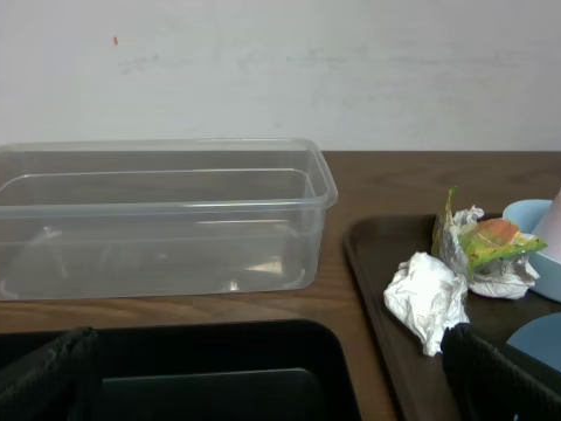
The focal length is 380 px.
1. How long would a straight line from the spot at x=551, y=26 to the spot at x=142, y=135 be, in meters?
Estimated: 0.598 meters.
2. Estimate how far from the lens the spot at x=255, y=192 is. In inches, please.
I'd estimate 16.0 inches.
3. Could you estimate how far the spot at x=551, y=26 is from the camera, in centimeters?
That's 52.5 centimeters.
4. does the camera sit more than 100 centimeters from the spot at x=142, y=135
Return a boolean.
false
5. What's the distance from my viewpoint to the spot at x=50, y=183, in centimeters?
Its depth is about 38.8 centimeters.
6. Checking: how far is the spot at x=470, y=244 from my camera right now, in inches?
The spot at x=470, y=244 sits about 11.8 inches away.
